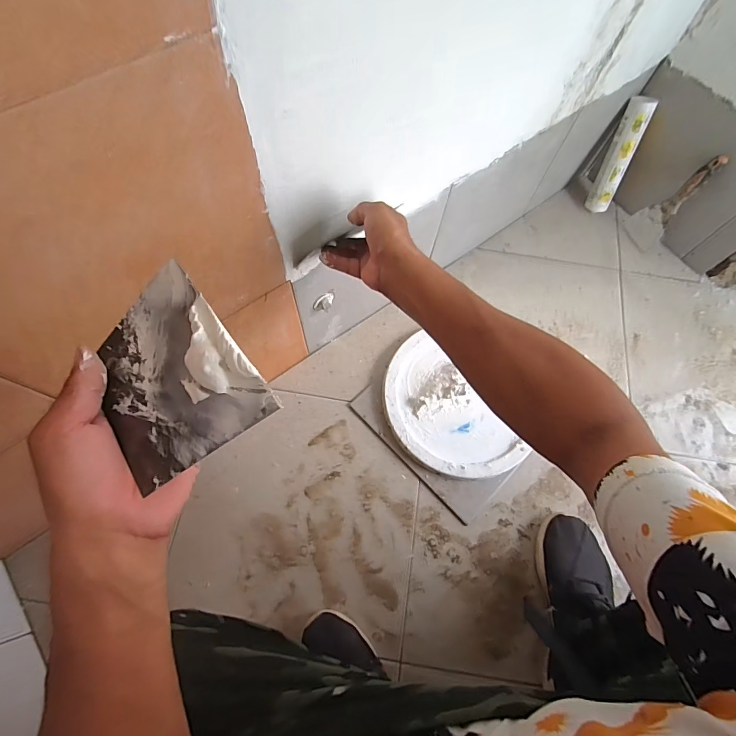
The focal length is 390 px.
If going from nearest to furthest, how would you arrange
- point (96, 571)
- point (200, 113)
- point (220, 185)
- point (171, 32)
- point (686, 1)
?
point (96, 571) → point (171, 32) → point (200, 113) → point (220, 185) → point (686, 1)

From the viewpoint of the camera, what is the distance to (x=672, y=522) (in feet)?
0.758

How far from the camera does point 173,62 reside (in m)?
0.253

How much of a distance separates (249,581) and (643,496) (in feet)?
1.978

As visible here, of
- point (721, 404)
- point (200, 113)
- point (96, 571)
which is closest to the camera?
point (96, 571)

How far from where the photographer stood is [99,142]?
0.259 m

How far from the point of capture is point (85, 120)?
24.5cm

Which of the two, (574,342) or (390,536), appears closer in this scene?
(390,536)

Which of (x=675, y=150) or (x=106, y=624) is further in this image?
(x=675, y=150)

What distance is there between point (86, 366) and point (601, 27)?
74.9cm

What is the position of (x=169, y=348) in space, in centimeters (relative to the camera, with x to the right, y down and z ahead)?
(-12.7, -1.2, 25.2)

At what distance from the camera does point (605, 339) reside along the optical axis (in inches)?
33.20

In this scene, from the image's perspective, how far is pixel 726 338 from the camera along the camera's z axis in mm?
873

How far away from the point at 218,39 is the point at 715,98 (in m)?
0.934

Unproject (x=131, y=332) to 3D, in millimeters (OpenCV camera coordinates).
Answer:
(-162, -24, 268)

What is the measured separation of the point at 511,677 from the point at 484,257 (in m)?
0.800

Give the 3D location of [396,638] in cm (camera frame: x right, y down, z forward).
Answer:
(4.5, 43.4, 63.0)

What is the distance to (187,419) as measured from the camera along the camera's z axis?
0.758ft

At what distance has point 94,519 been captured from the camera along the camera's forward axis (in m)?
0.214

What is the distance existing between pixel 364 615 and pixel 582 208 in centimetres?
102.0

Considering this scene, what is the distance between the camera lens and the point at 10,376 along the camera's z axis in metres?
0.361

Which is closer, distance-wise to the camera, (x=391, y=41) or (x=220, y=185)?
(x=220, y=185)

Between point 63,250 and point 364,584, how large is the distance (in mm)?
617
